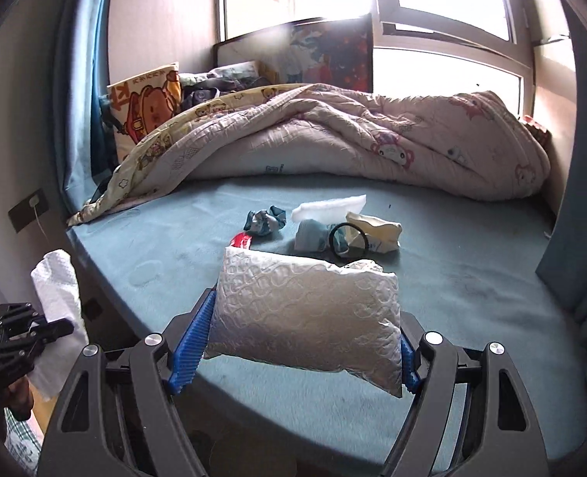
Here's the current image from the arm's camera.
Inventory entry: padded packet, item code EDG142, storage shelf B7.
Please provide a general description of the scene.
A gripper in the foreground holds a puffy white packet above a bed with a blue cover, on which several small crumpled items lie. A pale patterned quilt is bunched along the far side, near a window and a pillow with a cartoon design. At the left edge, part of another black mechanical device is visible beside a white crumpled item.
What distance is the pale crumpled packet near (x=377, y=233) from the camera at? Roughly is fine.
315 mm
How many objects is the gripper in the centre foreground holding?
One object
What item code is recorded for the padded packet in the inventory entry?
The recorded item code is EDG142.
From this vantage point, how far off is the crumpled blue-and-white wrapper near (x=264, y=222)? Roughly is fine.
364 mm
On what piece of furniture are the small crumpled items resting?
A bed with a blue cover
